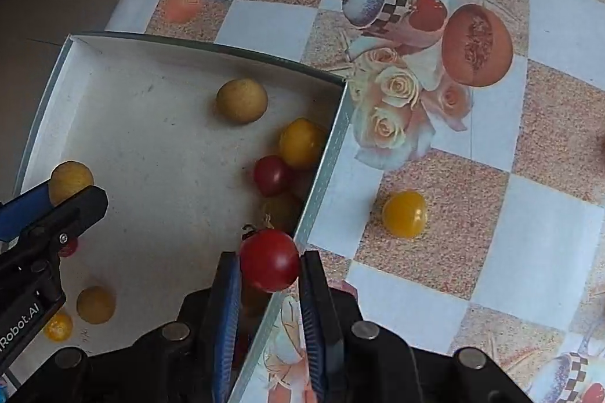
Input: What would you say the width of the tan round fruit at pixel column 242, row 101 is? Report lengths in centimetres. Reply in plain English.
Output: Edge to edge, the tan round fruit at pixel column 242, row 101 spans 2.5 centimetres.
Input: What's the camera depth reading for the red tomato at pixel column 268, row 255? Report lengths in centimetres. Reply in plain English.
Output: Looking through the camera, the red tomato at pixel column 268, row 255 is about 11.7 centimetres away.
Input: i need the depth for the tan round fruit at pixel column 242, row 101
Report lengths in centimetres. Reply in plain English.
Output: The distance from the camera to the tan round fruit at pixel column 242, row 101 comes out to 17.8 centimetres.
